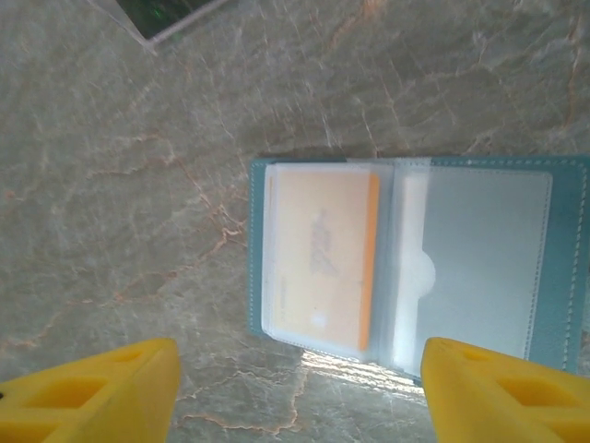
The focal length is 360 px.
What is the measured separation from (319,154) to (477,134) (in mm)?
76

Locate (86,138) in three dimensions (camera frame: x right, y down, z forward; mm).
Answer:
(-171, -64, 287)

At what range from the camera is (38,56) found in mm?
309

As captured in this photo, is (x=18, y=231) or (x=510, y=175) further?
(x=18, y=231)

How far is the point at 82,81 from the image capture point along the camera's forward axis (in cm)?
28.3

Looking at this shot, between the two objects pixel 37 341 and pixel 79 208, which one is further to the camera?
pixel 37 341

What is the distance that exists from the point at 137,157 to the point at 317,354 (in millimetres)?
185

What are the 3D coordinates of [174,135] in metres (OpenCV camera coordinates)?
(-0.083, -0.056, 0.241)

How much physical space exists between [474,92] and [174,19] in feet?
0.579

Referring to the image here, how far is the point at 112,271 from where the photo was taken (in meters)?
0.284

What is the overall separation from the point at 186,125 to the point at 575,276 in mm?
221

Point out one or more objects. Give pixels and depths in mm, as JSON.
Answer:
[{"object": "table", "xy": [111, 185], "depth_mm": 276}]

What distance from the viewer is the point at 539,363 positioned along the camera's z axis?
14.2cm

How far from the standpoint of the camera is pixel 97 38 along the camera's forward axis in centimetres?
27.1

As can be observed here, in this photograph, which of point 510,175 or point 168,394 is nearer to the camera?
point 168,394

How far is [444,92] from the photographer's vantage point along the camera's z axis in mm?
162

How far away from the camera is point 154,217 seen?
25.6 centimetres

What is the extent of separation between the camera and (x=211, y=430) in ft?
0.809
